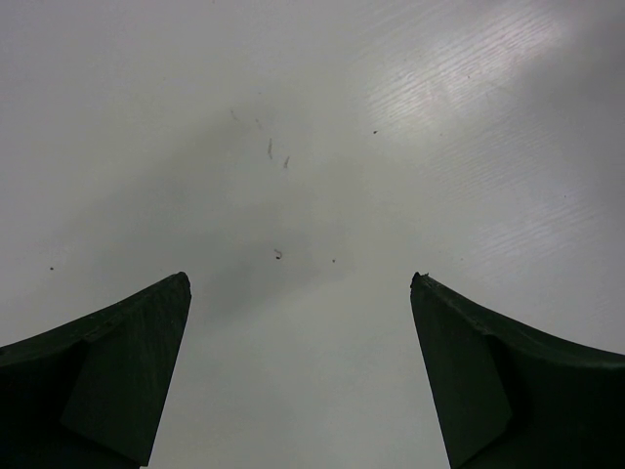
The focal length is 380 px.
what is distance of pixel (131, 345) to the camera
The depth is 10.4 centimetres.

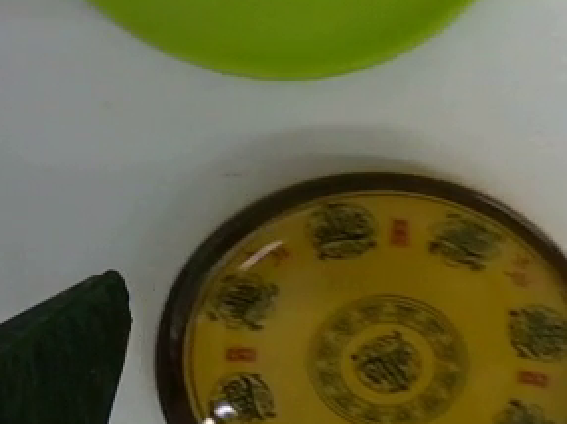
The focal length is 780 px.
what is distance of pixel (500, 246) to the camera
The depth is 24.5 centimetres.

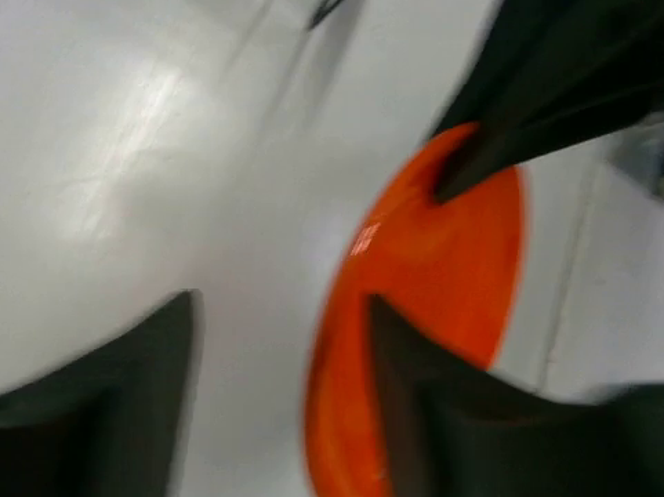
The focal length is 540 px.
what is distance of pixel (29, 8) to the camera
The depth is 33.2 centimetres.

